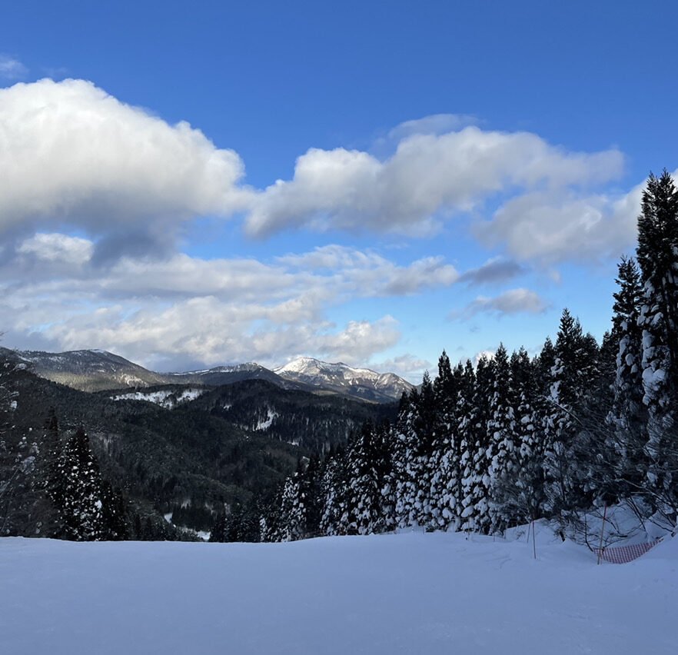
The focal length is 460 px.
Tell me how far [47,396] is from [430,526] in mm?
30748

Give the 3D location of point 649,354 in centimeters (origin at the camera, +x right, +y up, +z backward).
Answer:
(1411, -124, -2067)

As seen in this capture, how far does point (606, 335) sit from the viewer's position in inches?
1903

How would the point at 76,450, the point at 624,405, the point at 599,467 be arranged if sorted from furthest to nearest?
the point at 76,450, the point at 624,405, the point at 599,467

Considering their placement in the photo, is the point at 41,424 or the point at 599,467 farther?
the point at 41,424

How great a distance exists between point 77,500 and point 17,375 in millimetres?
18982

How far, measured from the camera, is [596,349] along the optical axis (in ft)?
137

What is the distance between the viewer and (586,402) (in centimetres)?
2603

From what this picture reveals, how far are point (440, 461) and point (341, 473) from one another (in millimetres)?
19968

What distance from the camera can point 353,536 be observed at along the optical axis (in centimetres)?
2084

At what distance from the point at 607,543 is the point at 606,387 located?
15.0 meters

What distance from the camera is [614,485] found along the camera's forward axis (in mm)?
20266

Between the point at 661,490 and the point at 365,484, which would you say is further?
the point at 365,484

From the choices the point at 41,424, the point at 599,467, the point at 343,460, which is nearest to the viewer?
the point at 599,467

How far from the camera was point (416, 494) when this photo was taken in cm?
4238

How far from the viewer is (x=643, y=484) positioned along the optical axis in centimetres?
1639

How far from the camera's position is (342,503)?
5231 centimetres

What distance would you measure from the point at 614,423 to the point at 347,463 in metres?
39.2

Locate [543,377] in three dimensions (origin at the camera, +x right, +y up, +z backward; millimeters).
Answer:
(17859, -4406, -39875)

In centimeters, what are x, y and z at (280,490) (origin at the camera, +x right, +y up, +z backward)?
(-998, -2809, -7838)

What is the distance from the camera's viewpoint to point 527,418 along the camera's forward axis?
3253 cm

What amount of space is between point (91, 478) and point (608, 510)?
4010cm

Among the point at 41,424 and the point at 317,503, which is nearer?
the point at 41,424
